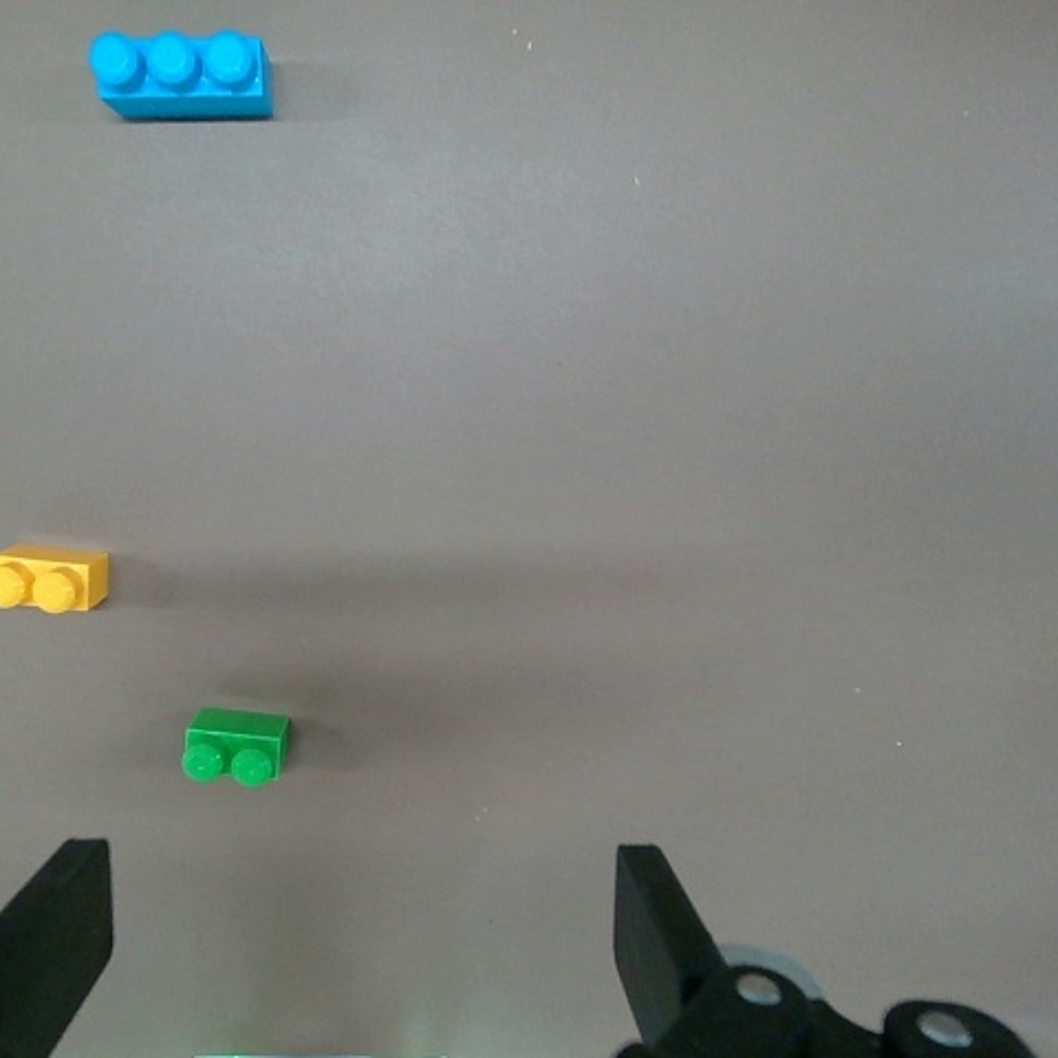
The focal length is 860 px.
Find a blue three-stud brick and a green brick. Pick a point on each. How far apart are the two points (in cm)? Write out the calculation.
Blue three-stud brick: pixel (173, 76), depth ≈ 46.9 cm
Green brick: pixel (234, 743), depth ≈ 56.3 cm
Offset across the image ≈ 39.2 cm
Depth offset = 56.3 − 46.9 = 9.4 cm
Total distance = √(offset across the image² + depth offset²) = √(39.2² + 9.4²) = 40.3 cm
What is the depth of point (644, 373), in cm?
55.4
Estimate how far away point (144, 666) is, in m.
0.59
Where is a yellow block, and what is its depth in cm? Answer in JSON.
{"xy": [29, 574], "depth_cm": 53.6}
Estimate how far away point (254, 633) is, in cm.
58.7
